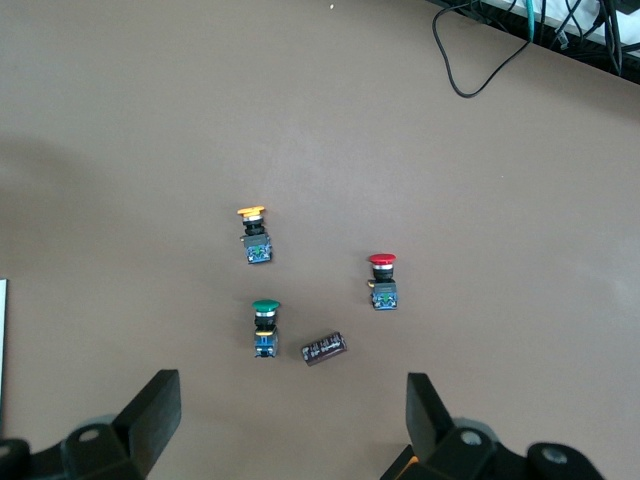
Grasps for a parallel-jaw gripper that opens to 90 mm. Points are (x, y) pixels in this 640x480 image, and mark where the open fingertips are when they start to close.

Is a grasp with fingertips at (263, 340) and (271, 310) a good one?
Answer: No

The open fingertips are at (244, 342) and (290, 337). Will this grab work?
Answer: Yes

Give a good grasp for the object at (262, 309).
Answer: [[251, 326], [283, 325]]

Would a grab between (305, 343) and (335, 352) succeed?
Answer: No

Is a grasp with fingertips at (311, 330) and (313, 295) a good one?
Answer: No

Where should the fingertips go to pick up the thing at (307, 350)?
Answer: [[317, 332], [330, 361]]

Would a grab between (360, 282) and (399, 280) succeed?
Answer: Yes

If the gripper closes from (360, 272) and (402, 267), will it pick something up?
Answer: Yes

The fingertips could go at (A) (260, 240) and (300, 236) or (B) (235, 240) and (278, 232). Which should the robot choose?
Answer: B

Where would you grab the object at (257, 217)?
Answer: [[236, 238], [276, 231]]

